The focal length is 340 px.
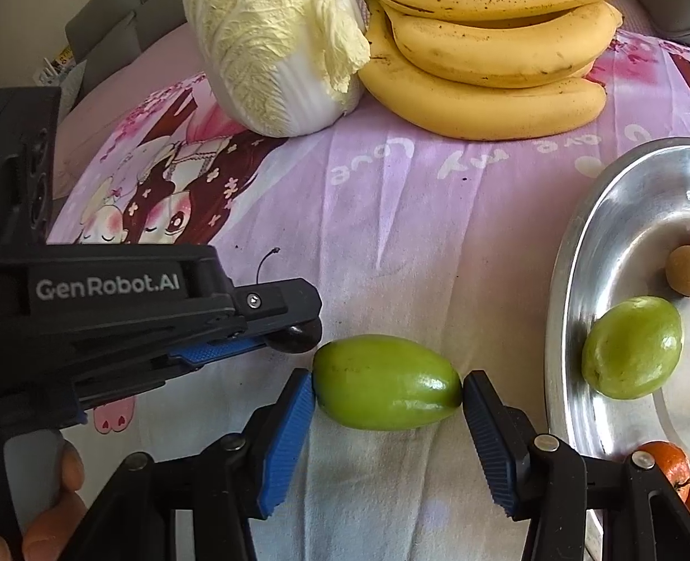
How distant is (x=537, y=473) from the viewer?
2.43 inches

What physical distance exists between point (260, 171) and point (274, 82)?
0.253 feet

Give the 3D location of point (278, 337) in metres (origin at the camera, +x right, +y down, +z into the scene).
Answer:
(-0.029, 0.024, 0.144)

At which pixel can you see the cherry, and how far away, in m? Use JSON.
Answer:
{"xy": [298, 337], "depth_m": 0.145}

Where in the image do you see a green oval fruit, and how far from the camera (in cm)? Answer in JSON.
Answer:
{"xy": [388, 384], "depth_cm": 11.1}

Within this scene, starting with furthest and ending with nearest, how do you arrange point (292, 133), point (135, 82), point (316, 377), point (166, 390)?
point (135, 82) > point (292, 133) > point (166, 390) > point (316, 377)

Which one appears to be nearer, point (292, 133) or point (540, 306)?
point (540, 306)

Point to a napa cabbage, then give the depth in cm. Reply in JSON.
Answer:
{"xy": [273, 32], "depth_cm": 14.5}

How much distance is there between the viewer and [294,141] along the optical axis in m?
0.247

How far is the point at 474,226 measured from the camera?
16.5 cm

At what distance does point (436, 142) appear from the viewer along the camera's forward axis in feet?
0.652

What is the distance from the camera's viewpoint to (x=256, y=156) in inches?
10.09

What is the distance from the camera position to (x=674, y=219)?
0.119 meters

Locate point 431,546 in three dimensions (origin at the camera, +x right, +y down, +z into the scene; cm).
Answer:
(3.2, 11.2, 10.9)

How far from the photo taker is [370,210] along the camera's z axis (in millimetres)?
191

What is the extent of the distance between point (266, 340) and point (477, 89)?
0.596ft

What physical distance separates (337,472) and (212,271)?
10.9 centimetres

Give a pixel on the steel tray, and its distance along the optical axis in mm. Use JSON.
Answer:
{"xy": [575, 283], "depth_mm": 111}

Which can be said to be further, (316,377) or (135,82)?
(135,82)

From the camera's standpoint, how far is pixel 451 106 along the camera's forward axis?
0.178 metres

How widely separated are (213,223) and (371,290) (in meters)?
0.139
